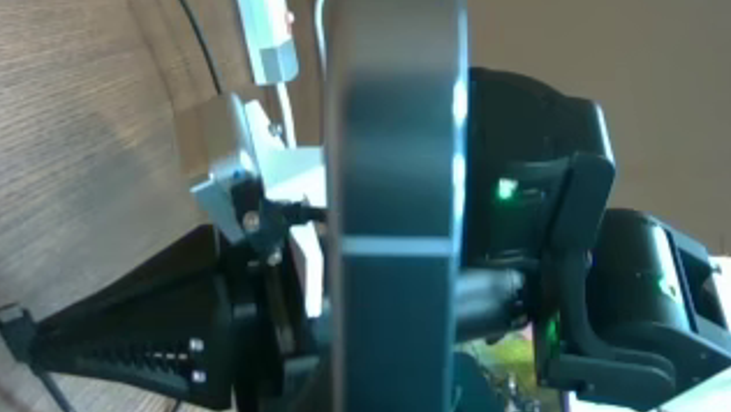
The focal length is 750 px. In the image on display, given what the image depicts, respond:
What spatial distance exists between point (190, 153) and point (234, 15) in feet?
1.09

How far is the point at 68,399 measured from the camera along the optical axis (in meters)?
0.35

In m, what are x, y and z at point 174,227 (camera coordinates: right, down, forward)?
(-0.114, 0.012, 0.458)

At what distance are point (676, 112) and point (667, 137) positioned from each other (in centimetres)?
3.4

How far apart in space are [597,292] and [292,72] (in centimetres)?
36.3

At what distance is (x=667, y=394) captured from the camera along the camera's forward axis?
0.32m

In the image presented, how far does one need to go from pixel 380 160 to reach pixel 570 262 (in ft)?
0.87

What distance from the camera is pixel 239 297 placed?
0.29m

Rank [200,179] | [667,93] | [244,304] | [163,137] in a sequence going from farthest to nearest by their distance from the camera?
1. [667,93]
2. [163,137]
3. [244,304]
4. [200,179]

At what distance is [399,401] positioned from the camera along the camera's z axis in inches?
2.44

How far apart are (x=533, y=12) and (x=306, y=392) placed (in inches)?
35.27

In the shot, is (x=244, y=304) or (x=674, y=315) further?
(x=674, y=315)

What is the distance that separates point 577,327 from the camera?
0.31 metres

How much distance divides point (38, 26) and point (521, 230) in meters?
0.24

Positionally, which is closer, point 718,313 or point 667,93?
point 718,313

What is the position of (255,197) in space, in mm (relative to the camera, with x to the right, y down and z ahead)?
(-37, -3, 256)

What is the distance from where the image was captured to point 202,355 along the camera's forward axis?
0.972 feet

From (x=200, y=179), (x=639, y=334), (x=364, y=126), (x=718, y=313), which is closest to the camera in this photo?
(x=364, y=126)

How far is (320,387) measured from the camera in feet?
0.27

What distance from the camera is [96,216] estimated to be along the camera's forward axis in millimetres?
384

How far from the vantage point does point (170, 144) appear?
0.46m

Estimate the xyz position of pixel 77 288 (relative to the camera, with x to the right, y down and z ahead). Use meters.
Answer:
(-0.137, 0.038, 0.367)

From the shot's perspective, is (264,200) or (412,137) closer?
(412,137)
